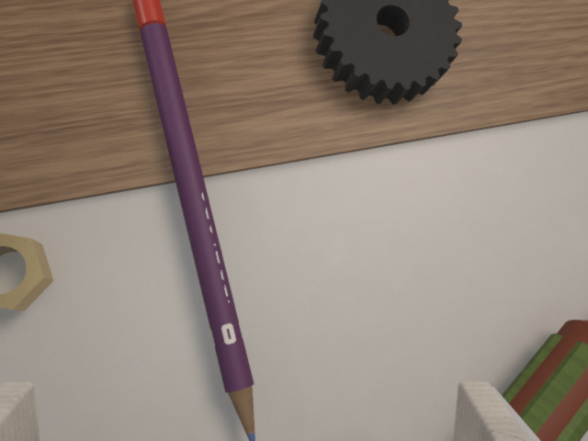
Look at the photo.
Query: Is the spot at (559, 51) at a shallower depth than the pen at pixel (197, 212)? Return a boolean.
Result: false
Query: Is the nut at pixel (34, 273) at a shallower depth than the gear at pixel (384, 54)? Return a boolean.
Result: true
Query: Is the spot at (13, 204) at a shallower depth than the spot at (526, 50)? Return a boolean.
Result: true
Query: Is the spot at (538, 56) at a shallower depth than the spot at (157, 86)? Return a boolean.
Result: false
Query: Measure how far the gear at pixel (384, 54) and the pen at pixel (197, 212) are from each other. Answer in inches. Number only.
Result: 3.0
